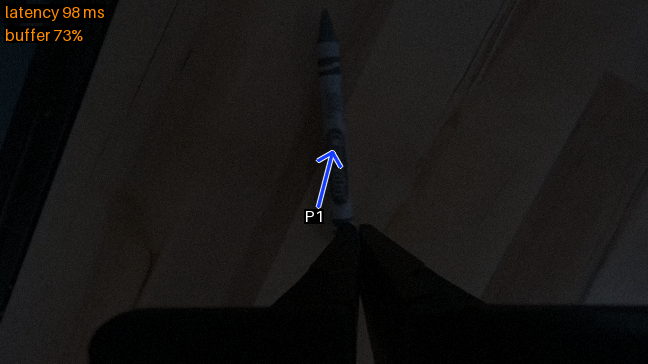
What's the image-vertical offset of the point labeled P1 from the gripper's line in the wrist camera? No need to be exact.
Up 0.02 m.
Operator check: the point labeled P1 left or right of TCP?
Left.
